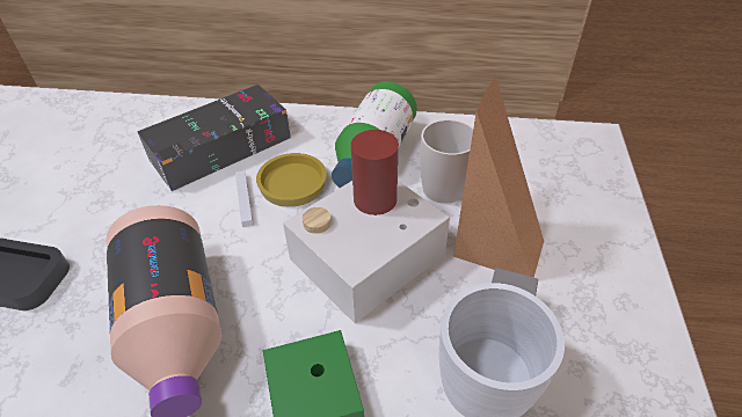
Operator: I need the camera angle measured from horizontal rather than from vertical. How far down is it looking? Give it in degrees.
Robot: 46 deg
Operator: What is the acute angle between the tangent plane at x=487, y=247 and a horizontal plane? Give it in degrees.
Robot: 90 deg
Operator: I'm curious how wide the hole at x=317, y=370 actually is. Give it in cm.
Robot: 1.0 cm
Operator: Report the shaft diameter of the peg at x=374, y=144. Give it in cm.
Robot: 3.6 cm
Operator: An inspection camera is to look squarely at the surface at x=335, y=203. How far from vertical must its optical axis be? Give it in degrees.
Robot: 0 deg
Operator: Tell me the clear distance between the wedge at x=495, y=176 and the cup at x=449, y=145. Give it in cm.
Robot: 2.0 cm
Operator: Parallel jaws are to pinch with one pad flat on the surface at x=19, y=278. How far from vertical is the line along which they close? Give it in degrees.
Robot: 0 deg
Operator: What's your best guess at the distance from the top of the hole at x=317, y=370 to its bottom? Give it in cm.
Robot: 1.4 cm
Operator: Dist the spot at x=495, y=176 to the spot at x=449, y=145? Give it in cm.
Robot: 13.3 cm
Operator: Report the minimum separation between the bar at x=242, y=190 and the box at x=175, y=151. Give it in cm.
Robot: 2.0 cm
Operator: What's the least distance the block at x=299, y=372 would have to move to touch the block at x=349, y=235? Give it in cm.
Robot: 2.0 cm
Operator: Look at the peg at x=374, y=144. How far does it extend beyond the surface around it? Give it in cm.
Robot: 5.8 cm
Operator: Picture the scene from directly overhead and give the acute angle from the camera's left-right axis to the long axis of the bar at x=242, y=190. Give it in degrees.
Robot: 75 deg
